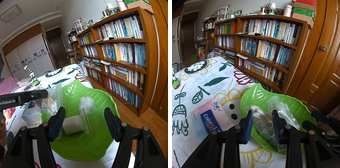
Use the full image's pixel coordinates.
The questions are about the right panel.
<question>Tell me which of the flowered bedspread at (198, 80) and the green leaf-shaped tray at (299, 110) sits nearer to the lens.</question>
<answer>green leaf-shaped tray</answer>
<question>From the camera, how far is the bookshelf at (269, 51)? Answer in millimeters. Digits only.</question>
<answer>824</answer>
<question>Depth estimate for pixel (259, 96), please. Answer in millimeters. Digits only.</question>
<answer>234</answer>
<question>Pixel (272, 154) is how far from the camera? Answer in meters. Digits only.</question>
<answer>0.128</answer>
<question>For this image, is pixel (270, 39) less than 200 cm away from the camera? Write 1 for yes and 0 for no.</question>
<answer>1</answer>
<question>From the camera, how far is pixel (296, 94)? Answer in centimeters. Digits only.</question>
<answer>98.0</answer>
